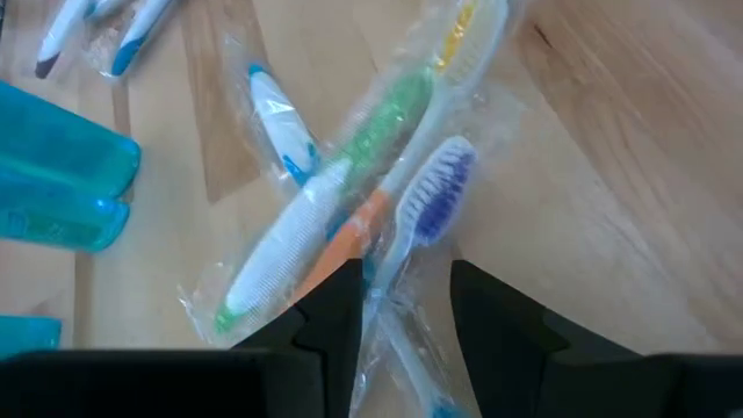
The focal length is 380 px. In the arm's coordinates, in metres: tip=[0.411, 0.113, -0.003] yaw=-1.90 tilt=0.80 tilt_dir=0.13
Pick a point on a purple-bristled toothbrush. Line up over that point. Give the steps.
Purple-bristled toothbrush: at (432, 202)
Where the gripper would land: (416, 278)
Gap right in the image ~ 0.007 m
Gap up in the image ~ 0.022 m
Image right, in the arm's axes = (cos(yaw), sin(yaw)) = (cos(-1.90), sin(-1.90)) = (-0.323, -0.946)
Image up, in the arm's axes = (-sin(yaw), cos(yaw)) = (0.946, -0.323)
Move = gap right * image right + gap up * image up = 0.007 * (-0.323, -0.946) + 0.022 * (0.946, -0.323) = (0.019, -0.014) m
Goal = tip + move = (0.411, 0.113) + (0.019, -0.014) = (0.430, 0.099) m
Distance to move = sqrt(0.019**2 + (-0.014)**2) = 0.024 m
Lined up to begin with (within 0.02 m)? 0.024 >= 0.02, so no
